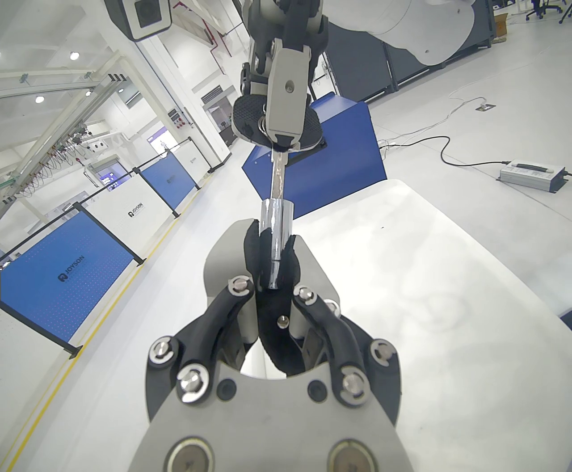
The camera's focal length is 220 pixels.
Input: is the lock @ 276,219 more distant from the lens than pixel 199,6
Answer yes or no.
Output: No.
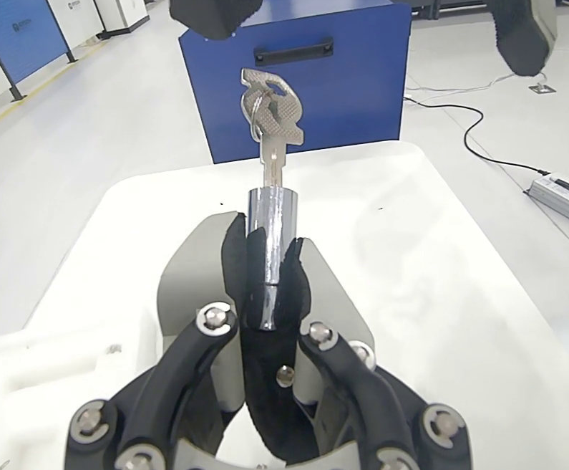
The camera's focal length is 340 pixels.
Input: is pixel 127,90 more distant from the lens than the silver key @ 275,125
Answer yes or no.
Output: Yes.
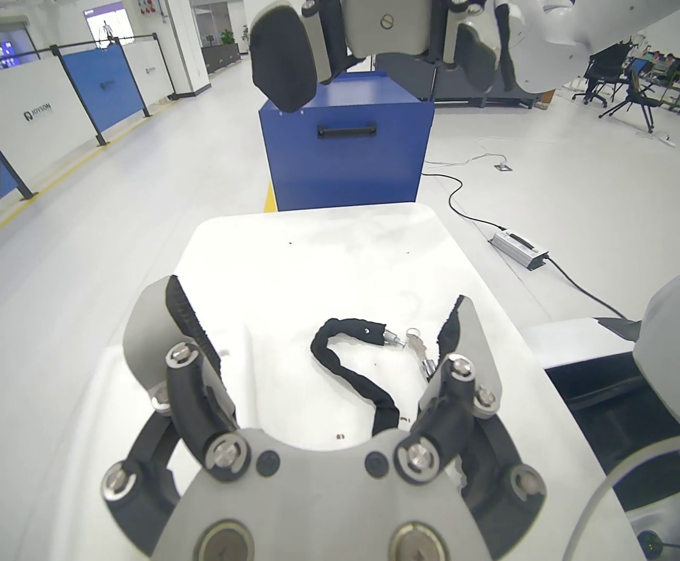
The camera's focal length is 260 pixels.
Input: is the key @ 415,347 more distant from the lens than pixel 151,25
Answer yes or no.
Output: No.
